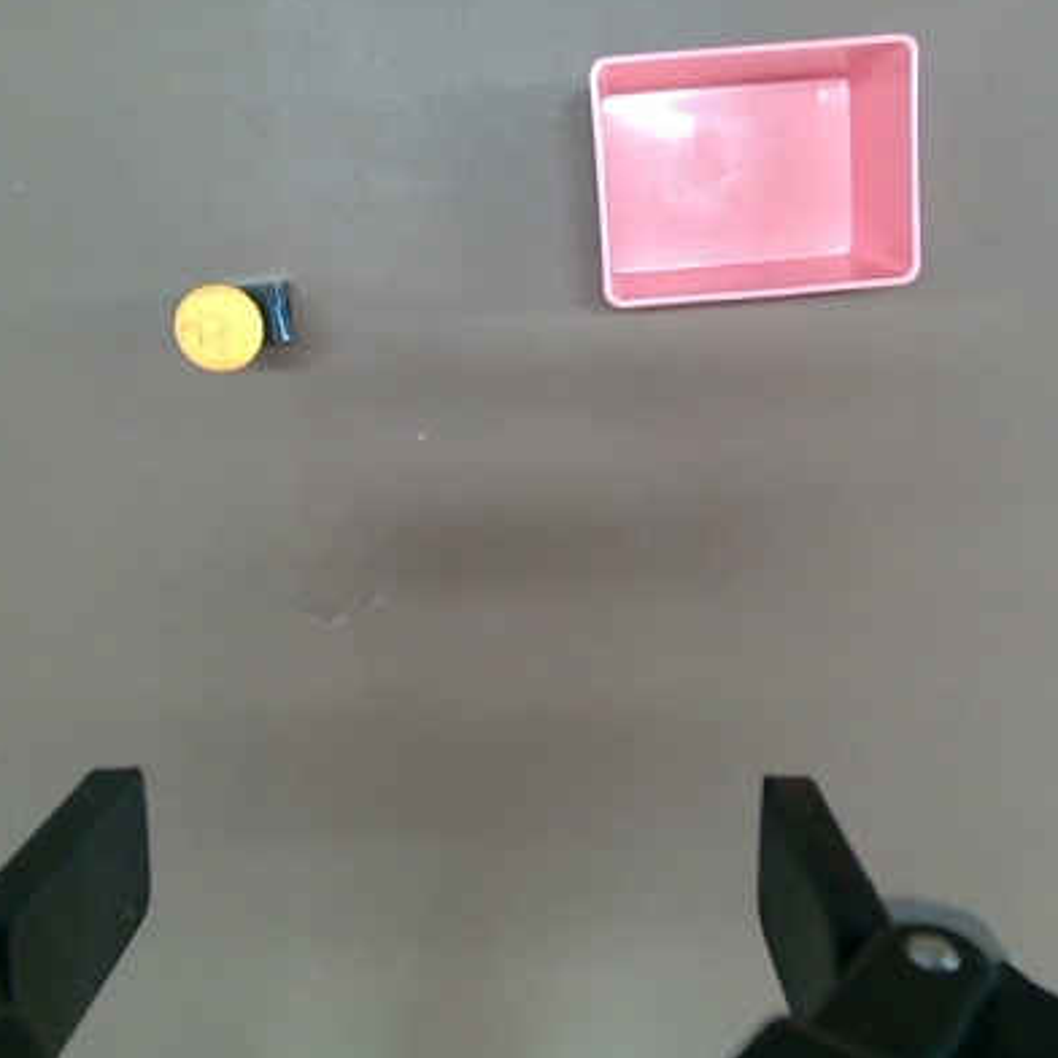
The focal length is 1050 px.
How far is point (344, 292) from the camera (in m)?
0.54
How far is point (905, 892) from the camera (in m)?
0.62
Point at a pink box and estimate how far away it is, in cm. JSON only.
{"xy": [757, 171], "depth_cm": 53.0}
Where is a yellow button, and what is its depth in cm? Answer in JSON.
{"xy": [217, 327], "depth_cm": 46.4}
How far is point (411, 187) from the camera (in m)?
0.53
